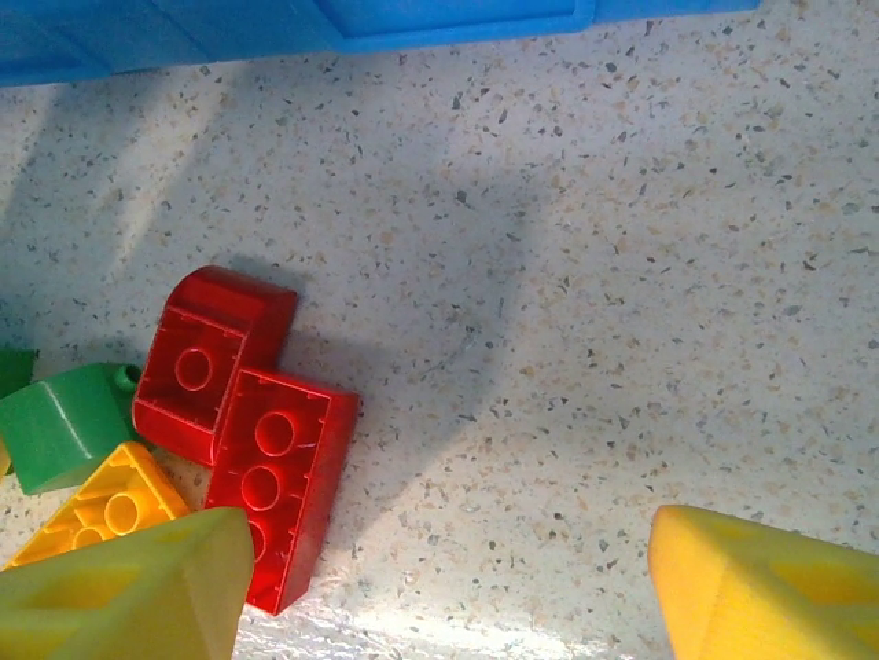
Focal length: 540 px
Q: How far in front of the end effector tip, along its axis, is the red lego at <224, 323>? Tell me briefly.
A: About 7.7 centimeters, forward only.
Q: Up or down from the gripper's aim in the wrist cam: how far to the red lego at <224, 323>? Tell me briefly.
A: Estimate: 0.4 centimeters up.
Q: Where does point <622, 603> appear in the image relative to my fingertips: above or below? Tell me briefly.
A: In the image, point <622, 603> is below the fingertips.
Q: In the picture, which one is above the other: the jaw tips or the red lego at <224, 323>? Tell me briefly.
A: The red lego at <224, 323> appears above the jaw tips in the picture.
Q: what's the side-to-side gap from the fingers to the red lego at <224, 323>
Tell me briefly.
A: Maybe 6.7 centimeters to the left.
